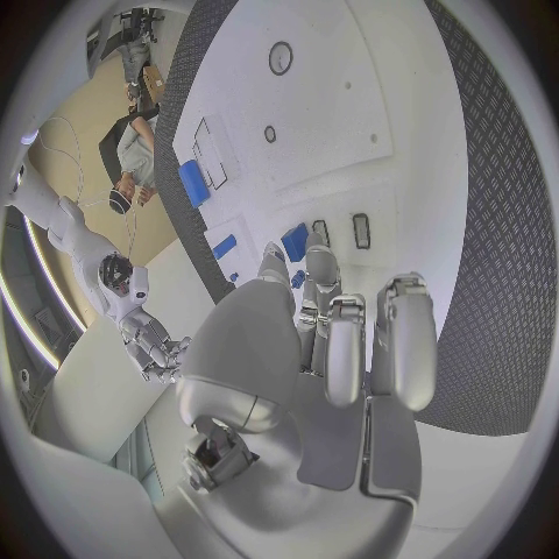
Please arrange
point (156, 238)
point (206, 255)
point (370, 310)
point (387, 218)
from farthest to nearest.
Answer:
point (156, 238) → point (206, 255) → point (370, 310) → point (387, 218)

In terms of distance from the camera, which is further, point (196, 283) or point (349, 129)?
point (196, 283)

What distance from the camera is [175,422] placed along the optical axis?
3.294 ft

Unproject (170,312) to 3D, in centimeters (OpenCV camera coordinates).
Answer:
(-100.9, 23.0, 120.4)

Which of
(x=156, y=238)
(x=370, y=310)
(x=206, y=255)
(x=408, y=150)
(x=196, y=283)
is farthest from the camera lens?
(x=196, y=283)

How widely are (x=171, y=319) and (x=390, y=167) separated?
160.8 centimetres

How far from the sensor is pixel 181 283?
4.151ft

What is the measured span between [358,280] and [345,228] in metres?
0.045

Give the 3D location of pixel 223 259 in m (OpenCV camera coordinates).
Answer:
(-0.117, -0.034, 0.295)

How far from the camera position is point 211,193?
9.05 inches

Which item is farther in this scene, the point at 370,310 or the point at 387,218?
the point at 370,310

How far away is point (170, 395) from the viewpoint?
1220mm

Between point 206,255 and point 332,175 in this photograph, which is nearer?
point 332,175

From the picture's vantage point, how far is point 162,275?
1.130 meters

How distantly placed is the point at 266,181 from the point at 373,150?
104mm

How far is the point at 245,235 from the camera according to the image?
8.45 inches

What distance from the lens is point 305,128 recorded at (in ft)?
0.308

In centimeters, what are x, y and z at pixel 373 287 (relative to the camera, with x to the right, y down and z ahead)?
(8.5, 0.5, 13.4)

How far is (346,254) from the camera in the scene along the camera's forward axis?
0.425ft

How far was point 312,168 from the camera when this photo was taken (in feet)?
0.355

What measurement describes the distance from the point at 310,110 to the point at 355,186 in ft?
0.178

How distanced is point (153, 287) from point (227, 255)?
1.272 m

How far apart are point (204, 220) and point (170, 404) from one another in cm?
165.5
